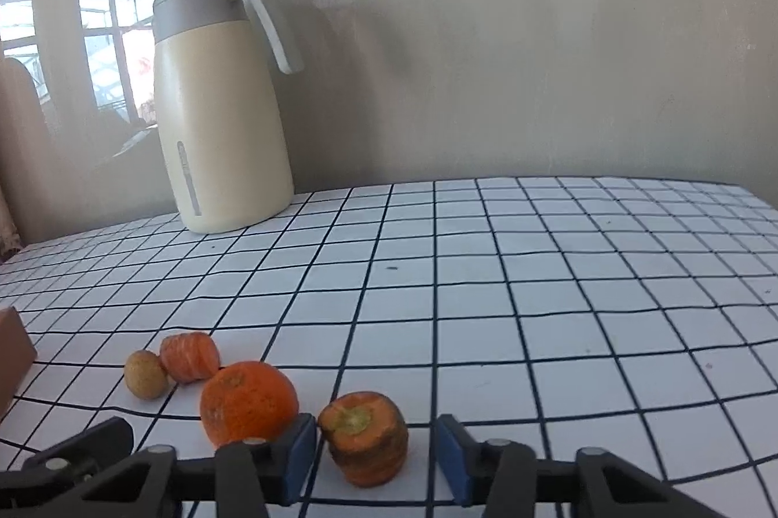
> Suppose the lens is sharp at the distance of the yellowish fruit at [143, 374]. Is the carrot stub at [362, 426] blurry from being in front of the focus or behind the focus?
In front of the focus.
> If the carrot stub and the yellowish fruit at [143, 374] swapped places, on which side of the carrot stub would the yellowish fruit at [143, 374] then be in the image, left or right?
Right.
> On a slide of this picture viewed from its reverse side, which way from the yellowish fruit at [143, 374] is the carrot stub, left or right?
Left.
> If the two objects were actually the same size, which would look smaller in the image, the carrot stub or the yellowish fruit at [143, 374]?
The yellowish fruit.
